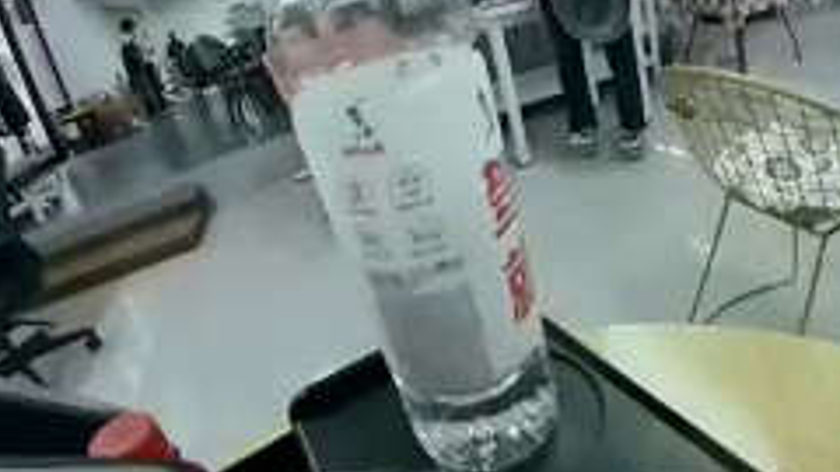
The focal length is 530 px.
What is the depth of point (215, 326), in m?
2.075
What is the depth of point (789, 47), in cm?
309.2
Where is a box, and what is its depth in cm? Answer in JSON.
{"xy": [694, 459], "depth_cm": 17.7}
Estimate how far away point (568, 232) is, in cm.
193.7
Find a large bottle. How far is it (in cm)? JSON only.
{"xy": [414, 194], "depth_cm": 15.1}
